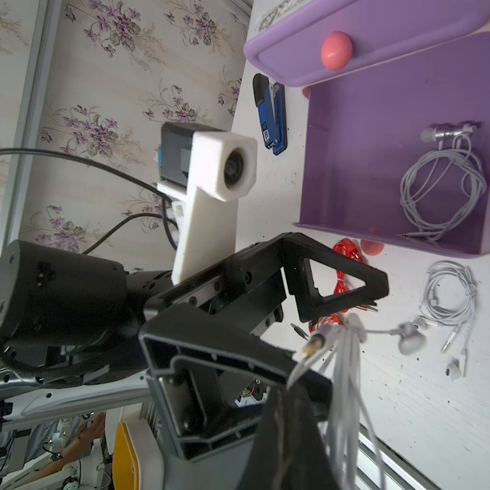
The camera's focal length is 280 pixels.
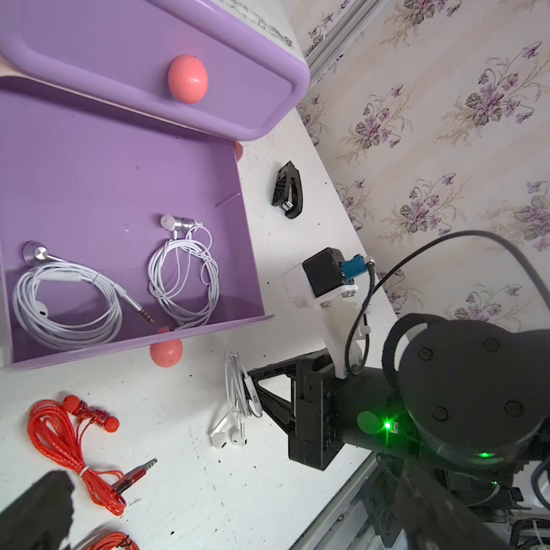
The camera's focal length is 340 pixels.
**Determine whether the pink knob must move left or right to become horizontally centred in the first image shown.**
left

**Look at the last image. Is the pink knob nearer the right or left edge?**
left

